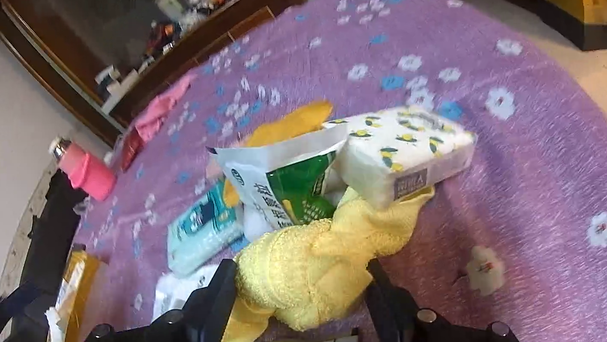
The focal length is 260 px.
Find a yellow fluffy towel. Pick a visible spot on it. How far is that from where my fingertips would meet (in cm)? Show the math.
Where the fingertips would meet: at (302, 268), depth ≈ 12.9 cm
Yellow fluffy towel: at (304, 276), depth ≈ 10.4 cm
Forward = object depth − fingertip depth = 10.4 − 12.9 = -2.5 cm
Right of the fingertips ≈ 0.1 cm
Down from the fingertips ≈ -0.4 cm
Total distance = √(forward² + right² + down²) = √((-2.5)² + 0.1² + (-0.4)²) = 2.5 cm
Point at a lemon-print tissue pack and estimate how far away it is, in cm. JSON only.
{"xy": [395, 152], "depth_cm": 10.8}
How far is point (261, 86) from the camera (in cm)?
33.0
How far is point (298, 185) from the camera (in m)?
0.11
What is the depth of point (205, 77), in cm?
49.8
